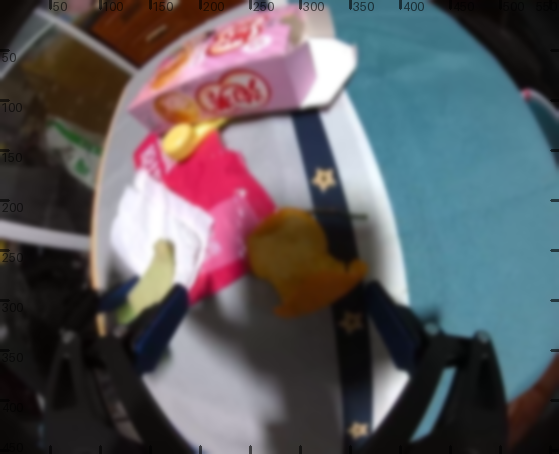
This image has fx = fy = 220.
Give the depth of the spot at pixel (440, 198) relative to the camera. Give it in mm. 104 millimeters
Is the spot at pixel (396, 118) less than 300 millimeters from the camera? Yes
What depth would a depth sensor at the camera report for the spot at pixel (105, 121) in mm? 791 millimeters
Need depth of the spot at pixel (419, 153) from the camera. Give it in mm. 112 millimeters
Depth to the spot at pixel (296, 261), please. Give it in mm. 112 millimeters
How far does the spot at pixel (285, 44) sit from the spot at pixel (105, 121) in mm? 1257 millimeters
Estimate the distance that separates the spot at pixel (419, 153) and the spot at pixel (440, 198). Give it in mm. 32 millimeters
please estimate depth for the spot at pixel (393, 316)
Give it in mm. 76 millimeters
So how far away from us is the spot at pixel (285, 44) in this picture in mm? 96 millimeters
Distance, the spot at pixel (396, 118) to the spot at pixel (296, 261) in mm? 119 millimeters
